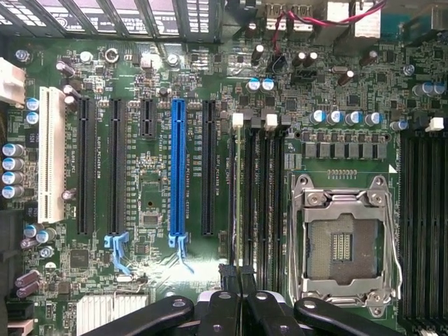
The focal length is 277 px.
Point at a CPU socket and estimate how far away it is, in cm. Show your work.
Position in the image: (343, 245)
Edges: (288, 245), (395, 246)
Size in pixels = √((395 - 288)² + (246 - 245)²) = 107 px
Physical size ≈ 7.8 cm
Depth = focal length × physical size / size in pixels = 277 × 7.8 / 107 = 20.2 cm
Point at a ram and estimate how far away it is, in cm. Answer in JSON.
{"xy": [238, 196], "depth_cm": 18.9}
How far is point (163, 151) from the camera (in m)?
0.192
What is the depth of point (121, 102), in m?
0.182
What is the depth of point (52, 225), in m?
0.187
